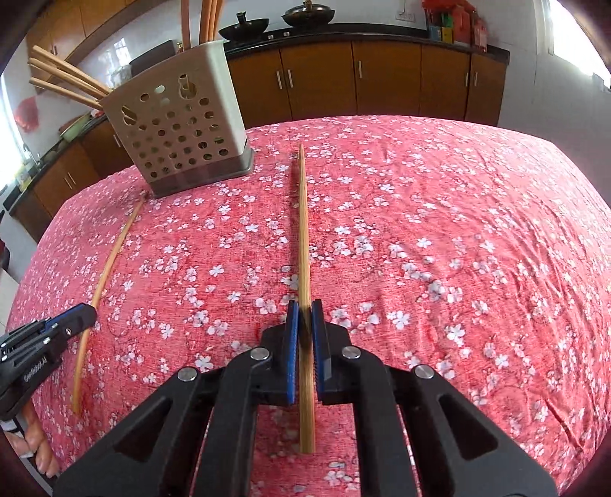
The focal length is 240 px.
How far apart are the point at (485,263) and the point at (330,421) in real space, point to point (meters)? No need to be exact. Around 0.14 meters.
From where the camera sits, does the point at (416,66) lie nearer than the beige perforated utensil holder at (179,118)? nope
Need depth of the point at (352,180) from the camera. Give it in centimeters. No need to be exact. 21 centimeters.
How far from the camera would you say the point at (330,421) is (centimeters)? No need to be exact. The point at (330,421) sits about 9 centimeters away.
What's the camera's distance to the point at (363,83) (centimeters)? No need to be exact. Somewhere near 106 centimeters.
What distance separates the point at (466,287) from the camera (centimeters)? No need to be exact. About 13 centimeters from the camera.
